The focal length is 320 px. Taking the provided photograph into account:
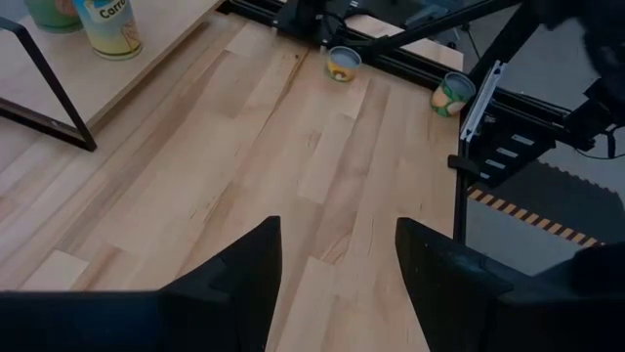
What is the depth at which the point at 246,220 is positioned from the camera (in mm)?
425

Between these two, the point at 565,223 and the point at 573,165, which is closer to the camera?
the point at 565,223

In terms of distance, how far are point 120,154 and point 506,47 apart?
25.95 inches

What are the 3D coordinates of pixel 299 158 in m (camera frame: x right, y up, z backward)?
(-0.024, 0.031, -0.497)

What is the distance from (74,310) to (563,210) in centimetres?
222.6

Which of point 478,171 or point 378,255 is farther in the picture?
point 478,171

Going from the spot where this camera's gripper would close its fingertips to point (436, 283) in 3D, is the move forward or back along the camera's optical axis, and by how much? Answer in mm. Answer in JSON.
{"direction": "back", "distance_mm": 31}

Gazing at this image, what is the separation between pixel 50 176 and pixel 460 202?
59.1 centimetres

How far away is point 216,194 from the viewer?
435 mm

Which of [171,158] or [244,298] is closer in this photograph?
[244,298]

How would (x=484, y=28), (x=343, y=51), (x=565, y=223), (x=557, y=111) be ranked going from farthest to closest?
(x=484, y=28)
(x=565, y=223)
(x=557, y=111)
(x=343, y=51)

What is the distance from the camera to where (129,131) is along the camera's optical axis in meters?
0.457

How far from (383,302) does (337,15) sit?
54.7cm

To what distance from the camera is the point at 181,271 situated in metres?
0.374

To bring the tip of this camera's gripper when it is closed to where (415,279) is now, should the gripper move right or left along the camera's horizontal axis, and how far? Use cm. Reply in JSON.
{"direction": "right", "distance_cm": 1.9}

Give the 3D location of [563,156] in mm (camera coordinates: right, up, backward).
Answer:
(1626, 143, -2039)

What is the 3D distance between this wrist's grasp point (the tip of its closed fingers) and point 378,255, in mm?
350

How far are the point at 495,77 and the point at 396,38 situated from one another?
0.198 meters

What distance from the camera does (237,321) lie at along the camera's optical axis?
0.062 meters

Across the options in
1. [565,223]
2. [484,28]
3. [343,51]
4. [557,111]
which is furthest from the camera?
[484,28]

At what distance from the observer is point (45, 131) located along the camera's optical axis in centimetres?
43.1

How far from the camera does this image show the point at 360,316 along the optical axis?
0.392 metres

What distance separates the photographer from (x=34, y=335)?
36 mm

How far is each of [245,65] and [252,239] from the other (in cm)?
56.2

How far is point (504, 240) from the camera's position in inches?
63.73

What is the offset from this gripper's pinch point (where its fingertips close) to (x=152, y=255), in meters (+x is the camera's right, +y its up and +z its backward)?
(-0.203, -0.072, -0.266)

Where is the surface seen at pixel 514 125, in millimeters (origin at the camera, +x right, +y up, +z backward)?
(425, 113, -667)
